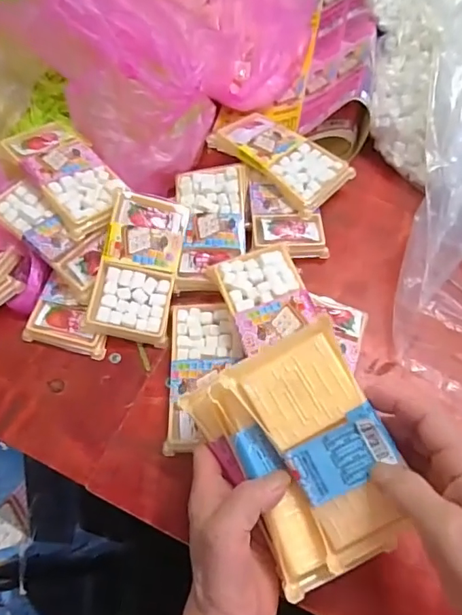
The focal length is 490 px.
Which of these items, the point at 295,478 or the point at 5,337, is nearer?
the point at 295,478

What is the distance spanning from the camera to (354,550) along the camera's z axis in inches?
12.04

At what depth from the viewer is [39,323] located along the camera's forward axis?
0.45 metres

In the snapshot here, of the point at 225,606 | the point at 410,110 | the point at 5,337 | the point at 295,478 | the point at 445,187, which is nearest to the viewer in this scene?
the point at 225,606

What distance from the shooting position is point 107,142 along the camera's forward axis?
498 millimetres

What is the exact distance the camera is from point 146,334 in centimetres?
44.5

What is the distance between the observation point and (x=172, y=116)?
49.4cm

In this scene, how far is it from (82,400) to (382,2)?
537 millimetres

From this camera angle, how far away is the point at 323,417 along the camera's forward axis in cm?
30.7

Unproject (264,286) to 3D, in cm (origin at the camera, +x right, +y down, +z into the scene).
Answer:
(3.0, -1.8, 43.5)

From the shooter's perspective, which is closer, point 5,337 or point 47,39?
point 5,337

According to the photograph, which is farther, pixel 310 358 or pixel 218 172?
pixel 218 172

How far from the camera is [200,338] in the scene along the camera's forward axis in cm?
44.3

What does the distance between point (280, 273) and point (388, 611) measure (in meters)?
0.27

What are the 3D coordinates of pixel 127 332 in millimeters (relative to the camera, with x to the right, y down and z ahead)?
(-94, 23, 443)

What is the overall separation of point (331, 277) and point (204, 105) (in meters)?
0.23

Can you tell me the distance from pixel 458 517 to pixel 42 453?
0.32 metres

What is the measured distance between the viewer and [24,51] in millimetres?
532

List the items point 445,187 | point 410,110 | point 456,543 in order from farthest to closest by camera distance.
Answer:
point 410,110
point 445,187
point 456,543

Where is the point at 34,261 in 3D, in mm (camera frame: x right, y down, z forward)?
(-182, -43, 456)

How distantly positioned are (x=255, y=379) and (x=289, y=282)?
0.14 metres

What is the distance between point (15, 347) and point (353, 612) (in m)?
0.36

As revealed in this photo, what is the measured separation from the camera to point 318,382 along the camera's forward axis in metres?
0.31
